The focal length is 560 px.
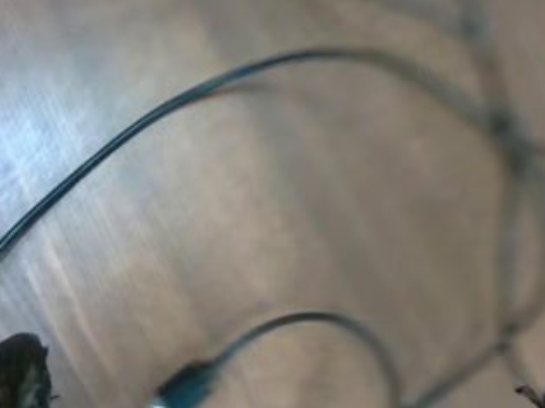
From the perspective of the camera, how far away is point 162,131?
24.1 centimetres

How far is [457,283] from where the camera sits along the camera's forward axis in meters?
0.29

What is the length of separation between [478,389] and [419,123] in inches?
5.54

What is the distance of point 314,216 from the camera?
26.2cm

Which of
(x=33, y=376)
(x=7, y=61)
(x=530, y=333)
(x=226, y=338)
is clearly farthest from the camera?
(x=530, y=333)

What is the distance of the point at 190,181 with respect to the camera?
24.4 cm

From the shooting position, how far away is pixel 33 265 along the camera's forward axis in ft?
0.73

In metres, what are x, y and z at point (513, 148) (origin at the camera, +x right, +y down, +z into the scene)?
(0.135, -0.031, 0.305)

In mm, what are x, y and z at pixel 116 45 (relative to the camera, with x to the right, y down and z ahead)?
(-65, -67, 236)

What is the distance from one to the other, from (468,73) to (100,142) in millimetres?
195

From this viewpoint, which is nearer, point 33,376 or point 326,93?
point 33,376

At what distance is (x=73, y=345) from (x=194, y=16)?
0.481 feet

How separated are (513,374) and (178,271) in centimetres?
18.6

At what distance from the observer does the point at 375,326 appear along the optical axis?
0.882ft

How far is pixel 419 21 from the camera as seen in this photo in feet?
0.95

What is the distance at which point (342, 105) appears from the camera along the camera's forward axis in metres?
0.27

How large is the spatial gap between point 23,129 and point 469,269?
221 mm

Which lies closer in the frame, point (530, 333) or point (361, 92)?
point (361, 92)

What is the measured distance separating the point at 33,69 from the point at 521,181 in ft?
0.82

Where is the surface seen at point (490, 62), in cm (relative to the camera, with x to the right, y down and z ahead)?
(12.3, -8.0, 30.4)

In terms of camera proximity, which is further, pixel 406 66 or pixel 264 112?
pixel 406 66

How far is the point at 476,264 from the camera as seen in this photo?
0.29 meters

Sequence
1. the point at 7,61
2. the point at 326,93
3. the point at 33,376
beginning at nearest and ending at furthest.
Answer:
the point at 33,376, the point at 7,61, the point at 326,93
